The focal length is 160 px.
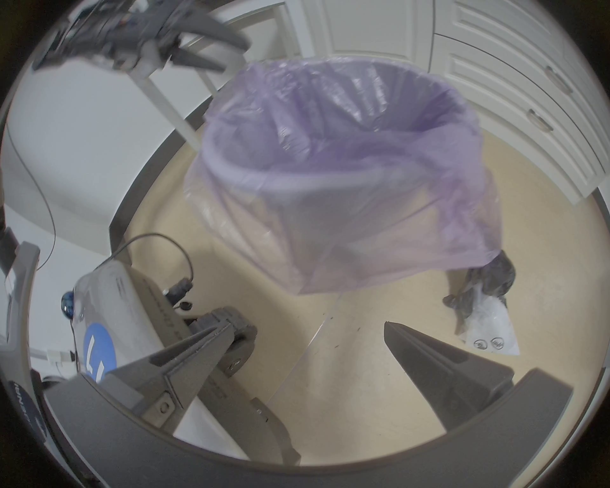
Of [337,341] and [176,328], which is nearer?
[176,328]

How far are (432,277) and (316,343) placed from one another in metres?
0.23

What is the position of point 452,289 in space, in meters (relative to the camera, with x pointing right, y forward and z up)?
(0.262, 0.227, -0.081)

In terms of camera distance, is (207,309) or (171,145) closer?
(207,309)

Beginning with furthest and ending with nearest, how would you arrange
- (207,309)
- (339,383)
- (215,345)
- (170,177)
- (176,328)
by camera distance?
1. (170,177)
2. (207,309)
3. (339,383)
4. (176,328)
5. (215,345)

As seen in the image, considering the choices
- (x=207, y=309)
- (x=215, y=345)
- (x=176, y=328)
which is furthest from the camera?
(x=207, y=309)

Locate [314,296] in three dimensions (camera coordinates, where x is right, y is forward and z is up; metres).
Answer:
(0.017, 0.282, -0.092)

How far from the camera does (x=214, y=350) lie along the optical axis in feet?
0.23

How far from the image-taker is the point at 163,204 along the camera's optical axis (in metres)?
0.52

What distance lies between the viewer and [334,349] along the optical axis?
24.6 cm

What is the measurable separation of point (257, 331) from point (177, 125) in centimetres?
51.1

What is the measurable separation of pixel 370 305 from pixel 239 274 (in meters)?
0.26

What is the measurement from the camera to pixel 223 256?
35.7 cm

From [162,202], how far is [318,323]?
0.72 m

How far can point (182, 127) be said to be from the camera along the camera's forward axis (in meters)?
0.30

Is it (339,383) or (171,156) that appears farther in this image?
(171,156)

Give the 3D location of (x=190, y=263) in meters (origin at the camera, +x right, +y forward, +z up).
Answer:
(-0.300, 0.376, -0.050)

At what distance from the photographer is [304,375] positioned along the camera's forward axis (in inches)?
9.49

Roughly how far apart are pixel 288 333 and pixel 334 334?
3.19 inches

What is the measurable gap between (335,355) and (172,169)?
0.93m

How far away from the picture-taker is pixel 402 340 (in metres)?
0.07

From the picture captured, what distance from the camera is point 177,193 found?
1.668ft

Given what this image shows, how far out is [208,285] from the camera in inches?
13.39
